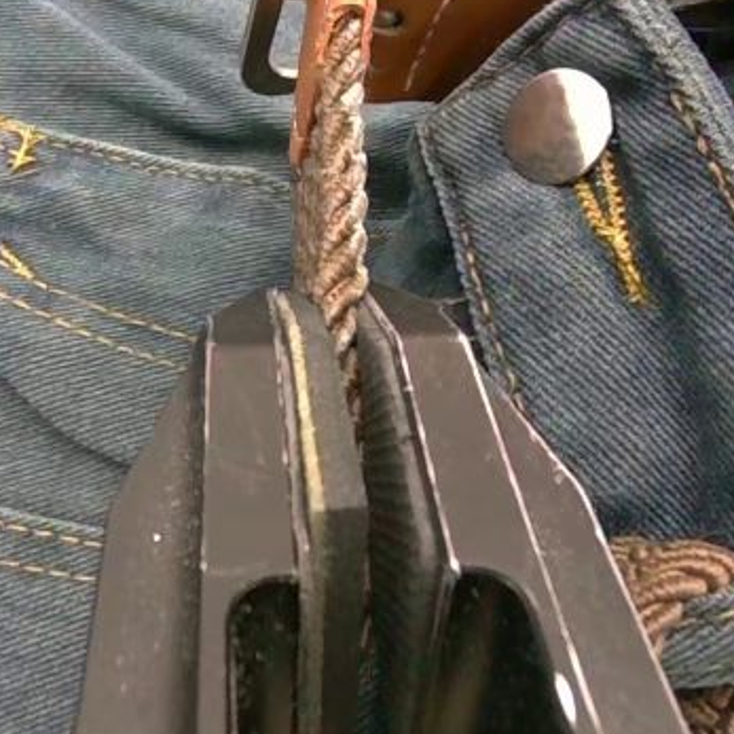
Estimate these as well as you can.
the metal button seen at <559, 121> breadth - 16 millimeters
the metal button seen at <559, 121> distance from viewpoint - 114 millimeters
